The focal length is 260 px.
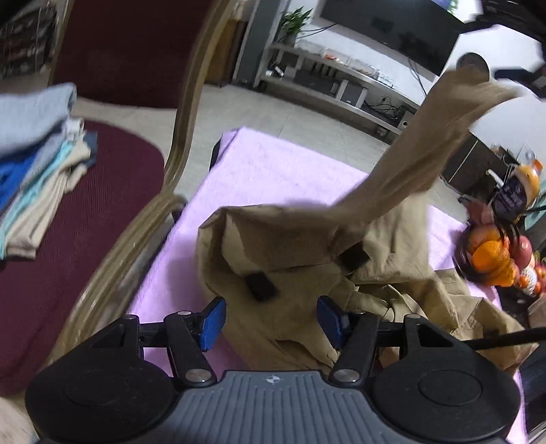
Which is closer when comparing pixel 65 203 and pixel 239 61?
pixel 65 203

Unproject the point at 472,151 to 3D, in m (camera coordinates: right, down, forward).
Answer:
(1.740, -0.801, 1.599)

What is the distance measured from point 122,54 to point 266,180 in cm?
31.8

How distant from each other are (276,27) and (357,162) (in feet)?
4.225

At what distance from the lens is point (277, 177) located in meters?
0.406

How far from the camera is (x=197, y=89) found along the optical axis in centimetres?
29.0

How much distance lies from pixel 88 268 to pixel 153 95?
0.847 feet

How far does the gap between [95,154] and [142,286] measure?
6.67 inches

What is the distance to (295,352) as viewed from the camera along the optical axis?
0.193 metres

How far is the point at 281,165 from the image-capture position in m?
0.437

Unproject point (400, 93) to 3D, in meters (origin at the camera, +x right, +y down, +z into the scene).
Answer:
(1.066, -1.257, 1.672)

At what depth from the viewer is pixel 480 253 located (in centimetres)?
40.9

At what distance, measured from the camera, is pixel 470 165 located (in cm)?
169.5

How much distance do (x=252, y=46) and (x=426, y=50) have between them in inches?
58.85

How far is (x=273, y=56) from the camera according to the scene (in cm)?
169.1

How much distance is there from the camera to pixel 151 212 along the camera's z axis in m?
0.270

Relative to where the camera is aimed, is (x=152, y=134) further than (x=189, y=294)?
Yes

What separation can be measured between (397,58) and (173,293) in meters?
2.424

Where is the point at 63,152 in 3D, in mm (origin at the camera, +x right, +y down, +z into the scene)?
(-215, -93, 182)

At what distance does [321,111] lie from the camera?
1.963 m

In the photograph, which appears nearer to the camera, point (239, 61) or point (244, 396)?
point (244, 396)

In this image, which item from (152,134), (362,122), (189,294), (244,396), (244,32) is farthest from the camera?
(362,122)

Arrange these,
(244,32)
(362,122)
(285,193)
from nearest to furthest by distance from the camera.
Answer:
(285,193)
(244,32)
(362,122)
